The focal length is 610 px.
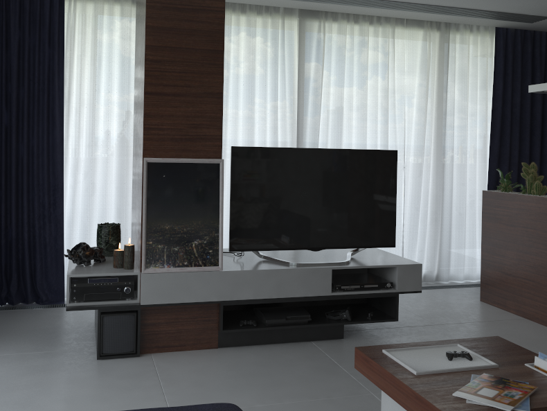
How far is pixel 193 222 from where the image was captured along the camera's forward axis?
3.84m

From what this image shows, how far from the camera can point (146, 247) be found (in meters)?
3.76

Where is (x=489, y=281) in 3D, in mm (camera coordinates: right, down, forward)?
(1838, 643, 5306)

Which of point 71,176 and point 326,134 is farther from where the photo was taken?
point 326,134

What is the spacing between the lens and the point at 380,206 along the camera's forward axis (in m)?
4.41

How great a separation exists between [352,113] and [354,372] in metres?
2.78

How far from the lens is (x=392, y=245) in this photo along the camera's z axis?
4.46 metres

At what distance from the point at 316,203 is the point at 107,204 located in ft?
6.27

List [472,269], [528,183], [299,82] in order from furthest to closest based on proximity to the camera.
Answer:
[472,269] > [299,82] > [528,183]

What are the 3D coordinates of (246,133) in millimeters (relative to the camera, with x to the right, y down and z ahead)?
(-246, -647, 5456)

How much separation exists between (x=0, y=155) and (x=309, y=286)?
2.66 m

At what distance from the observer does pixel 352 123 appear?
572 cm

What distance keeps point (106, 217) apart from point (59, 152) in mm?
667

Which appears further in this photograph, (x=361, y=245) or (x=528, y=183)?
(x=528, y=183)

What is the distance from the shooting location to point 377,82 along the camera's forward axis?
5741mm

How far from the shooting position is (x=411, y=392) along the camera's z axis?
248 cm

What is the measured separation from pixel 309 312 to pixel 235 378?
1.05 meters

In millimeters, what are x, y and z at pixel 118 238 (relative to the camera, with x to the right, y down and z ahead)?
(-1081, 229, 4298)

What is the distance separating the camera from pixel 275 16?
5403 millimetres

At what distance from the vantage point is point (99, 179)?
5.14 meters

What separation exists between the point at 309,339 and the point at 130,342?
1171 mm

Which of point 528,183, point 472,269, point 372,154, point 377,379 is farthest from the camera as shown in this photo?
point 472,269

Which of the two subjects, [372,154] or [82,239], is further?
[82,239]
